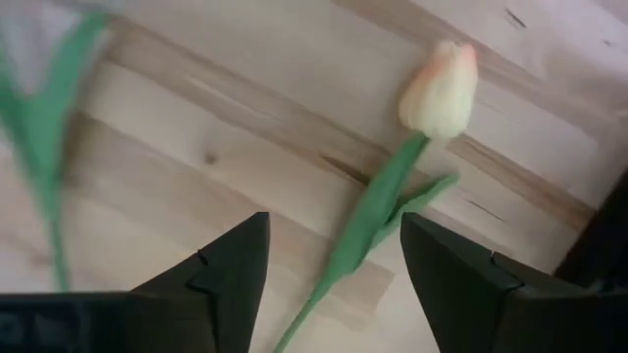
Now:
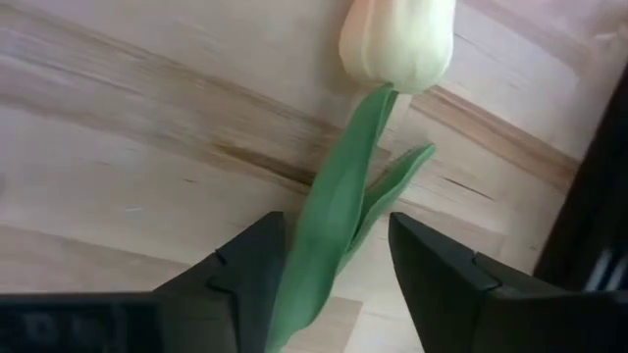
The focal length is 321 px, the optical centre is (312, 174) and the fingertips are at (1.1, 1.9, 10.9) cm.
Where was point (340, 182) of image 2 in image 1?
[383, 189]
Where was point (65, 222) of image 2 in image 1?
[235, 182]
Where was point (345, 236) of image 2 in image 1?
[380, 221]
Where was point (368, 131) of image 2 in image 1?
[404, 162]
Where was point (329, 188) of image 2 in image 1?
[376, 191]
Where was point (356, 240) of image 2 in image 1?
[389, 225]
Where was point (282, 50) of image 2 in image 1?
[364, 104]
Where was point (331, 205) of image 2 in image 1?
[378, 198]
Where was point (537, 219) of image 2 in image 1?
[548, 245]
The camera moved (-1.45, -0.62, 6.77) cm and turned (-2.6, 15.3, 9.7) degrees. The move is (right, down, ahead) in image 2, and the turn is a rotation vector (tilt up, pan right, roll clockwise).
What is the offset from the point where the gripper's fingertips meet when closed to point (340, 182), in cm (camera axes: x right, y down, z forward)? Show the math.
Same point in image 1: (383, 189)
Lens distortion: small
Without the rotation = (383, 189) rotated by (2.6, -15.3, -9.7) degrees = (297, 170)
Parallax in x = 297 − 340 = -43 px
Pixels from centre = 297 − 312 = -15 px
Depth = (focal length × move right − pixels from centre × move ahead) ÷ parallax = (321 × (-1.45) − (-15) × 6.77) ÷ (-43) = (-465.45 − (-101.55)) ÷ (-43) = -363.9 ÷ (-43) = 8.5 cm
Right of the camera = (x − centre x) × depth ÷ focal length = (340 − 312) × 8.5 ÷ 321 = 0.7 cm
Down from the camera = (y − centre y) × depth ÷ focal length = (182 − 174) × 8.5 ÷ 321 = 0.2 cm
From the fingertips = (right, down, depth) − fingertips = (0.7, 0.2, 8.5) − (1.1, 1.9, 10.9) = (-0.4, -1.7, -2.4) cm
Between the fingers? no
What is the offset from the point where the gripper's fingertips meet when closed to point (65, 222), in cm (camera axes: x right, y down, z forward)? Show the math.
Same point in image 1: (235, 182)
Lens distortion: small
Without the rotation = (235, 182) rotated by (2.6, -15.3, -9.7) degrees = (138, 190)
Parallax in x = 138 − 65 = 73 px
Pixels from centre = 138 − 312 = -174 px
Depth = (focal length × move right − pixels from centre × move ahead) ÷ parallax = (321 × (-1.45) − (-174) × 6.77) ÷ 73 = (-465.45 − (-1177.98)) ÷ 73 = 712.53 ÷ 73 = 9.8 cm
Right of the camera ≈ -7.7 cm
Down from the camera ≈ 1.5 cm
From the fingertips = (right, down, depth) − fingertips = (-7.7, 1.5, 9.8) − (1.1, 1.9, 10.9) = (-8.8, -0.4, -1.1) cm
Between the fingers? no
